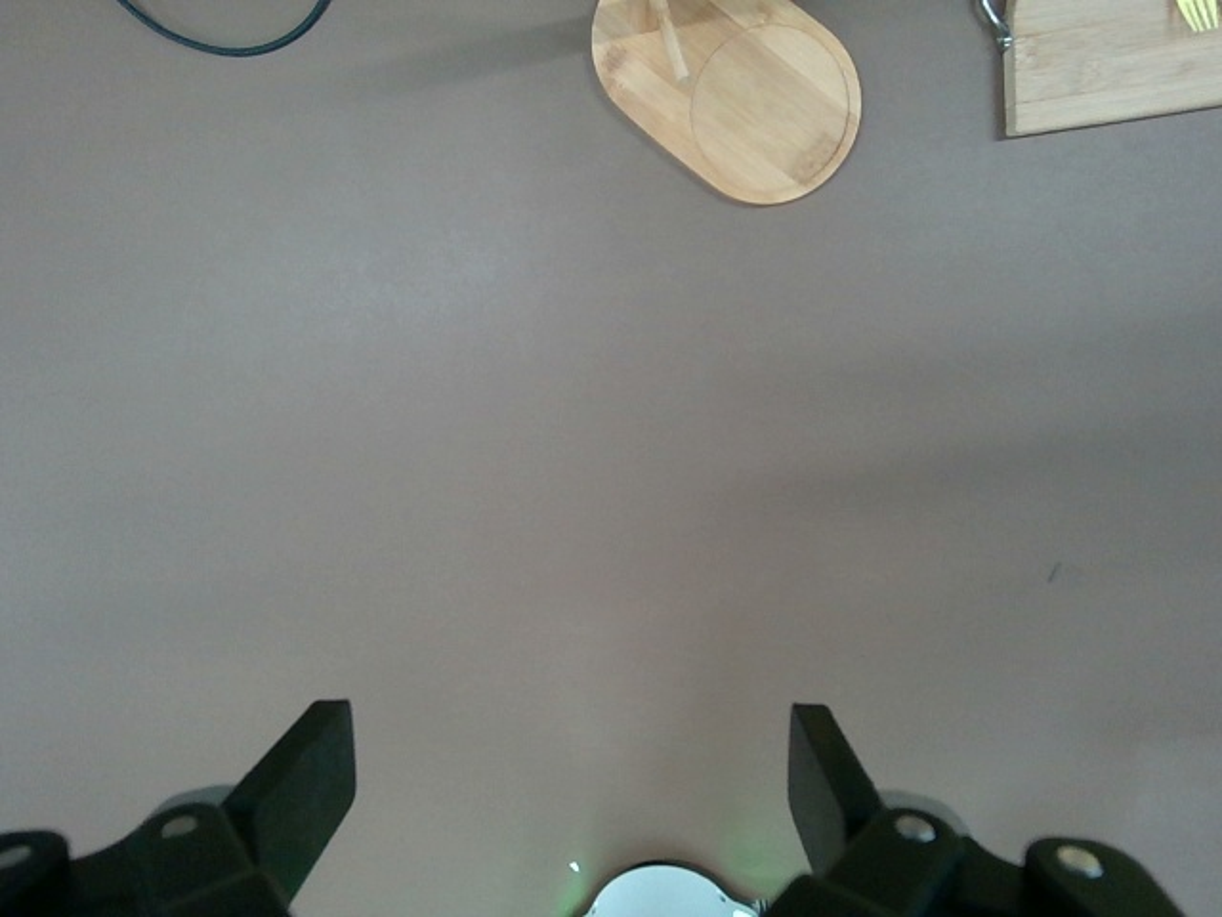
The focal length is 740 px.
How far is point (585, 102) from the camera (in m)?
0.573
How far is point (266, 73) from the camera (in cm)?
57.9
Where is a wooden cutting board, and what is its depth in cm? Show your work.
Position in the image: (757, 106)
Opposite edges: (613, 102), (860, 102)
Apparent size = 860 - 613 = 247 px
Actual size: about 18.6 cm
Distance = focal length * actual size / apparent size = 740 * 18.6 / 247 = 55.7 cm
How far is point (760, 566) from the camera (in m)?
0.644
